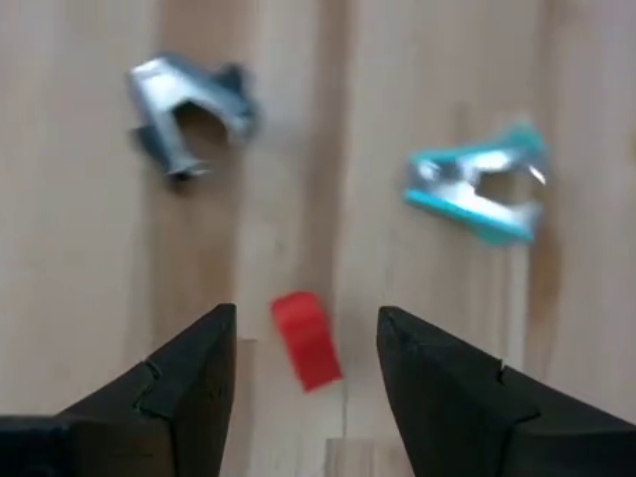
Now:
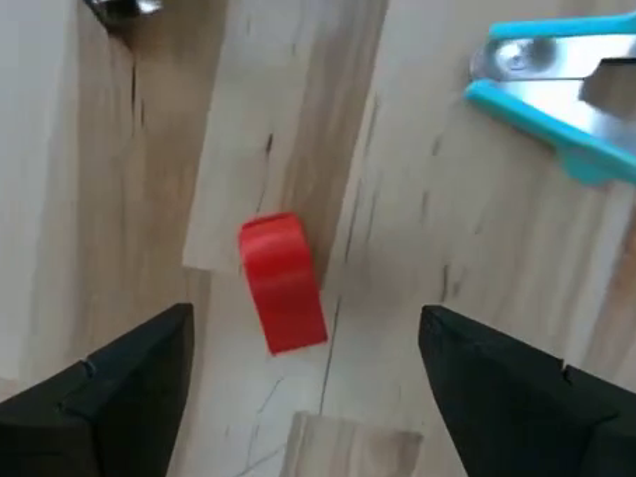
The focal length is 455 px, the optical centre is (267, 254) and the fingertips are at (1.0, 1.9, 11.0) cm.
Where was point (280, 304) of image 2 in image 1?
[306, 353]
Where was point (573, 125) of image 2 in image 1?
[473, 210]
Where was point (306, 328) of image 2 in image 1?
[327, 368]
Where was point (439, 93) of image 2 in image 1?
[386, 200]
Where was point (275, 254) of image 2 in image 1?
[300, 318]
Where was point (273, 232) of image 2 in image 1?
[296, 301]
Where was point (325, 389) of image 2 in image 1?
[346, 417]
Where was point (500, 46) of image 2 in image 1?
[418, 168]
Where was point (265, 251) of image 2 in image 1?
[292, 315]
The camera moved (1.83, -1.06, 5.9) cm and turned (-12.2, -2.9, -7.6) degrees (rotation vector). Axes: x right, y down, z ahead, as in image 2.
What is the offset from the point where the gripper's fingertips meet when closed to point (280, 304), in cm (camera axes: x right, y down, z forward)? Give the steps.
Same point in image 1: (306, 353)
Lens distortion: small
Corrected for the turn = (306, 353) rotated by (12.2, 2.9, 7.6) degrees = (321, 261)
Disparity in y = 261 − 304 = -43 px
Pixels from centre = 261 − 254 = 7 px
Depth = (focal length × move down − pixels from centre × move ahead) / disparity = (455 × (-1.06) − 7 × 5.9) / (-43) = (-482.3 − 41.3) / (-43) = -523.6 / (-43) = 12.2 cm
Right of the camera = (x − centre x) × depth / focal length = (280 − 267) × 12.2 / 455 = 0.3 cm
Down from the camera = (y − centre y) × depth / focal length = (304 − 254) × 12.2 / 455 = 1.3 cm
From the fingertips = (right, down, depth) − fingertips = (0.3, 1.3, 12.2) − (1.0, 1.9, 11.0) = (-0.7, -0.6, 1.2) cm
If I closed now, would that point be between the fingertips? maybe
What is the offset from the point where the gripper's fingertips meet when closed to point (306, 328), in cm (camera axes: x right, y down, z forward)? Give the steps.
Same point in image 1: (327, 368)
Lens distortion: small
Corrected for the turn = (327, 368) rotated by (12.2, 2.9, 7.6) degrees = (339, 278)
Disparity in y = 278 − 328 = -50 px
Pixels from centre = 278 − 254 = 24 px
Depth = (focal length × move down − pixels from centre × move ahead) / disparity = (455 × (-1.06) − 24 × 5.9) / (-50) = (-482.3 − 141.6) / (-50) = -623.9 / (-50) = 12.5 cm
Right of the camera = (x − centre x) × depth / focal length = (306 − 267) × 12.5 / 455 = 1.1 cm
Down from the camera = (y − centre y) × depth / focal length = (328 − 254) × 12.5 / 455 = 2.0 cm
From the fingertips = (right, down, depth) − fingertips = (1.1, 2.0, 12.5) − (1.0, 1.9, 11.0) = (0.1, 0.1, 1.5) cm
If I closed now, would that point be between the fingertips? maybe
